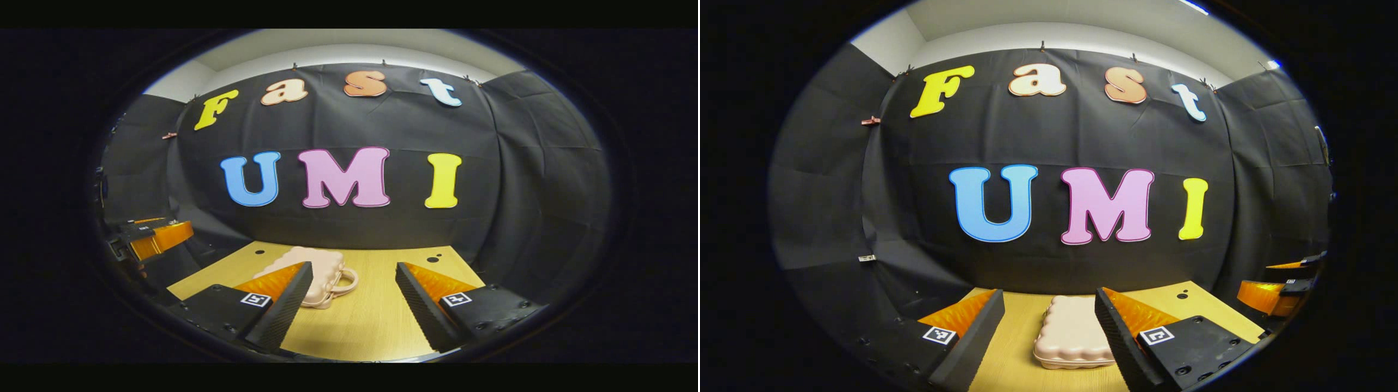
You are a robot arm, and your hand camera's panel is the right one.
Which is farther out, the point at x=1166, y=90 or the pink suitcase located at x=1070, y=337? the point at x=1166, y=90
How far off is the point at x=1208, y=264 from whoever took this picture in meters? 0.627 metres
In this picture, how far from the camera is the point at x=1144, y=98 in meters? 0.648 metres
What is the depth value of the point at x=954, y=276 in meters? 0.693 metres
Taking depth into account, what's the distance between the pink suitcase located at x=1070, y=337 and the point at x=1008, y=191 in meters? 0.534 metres
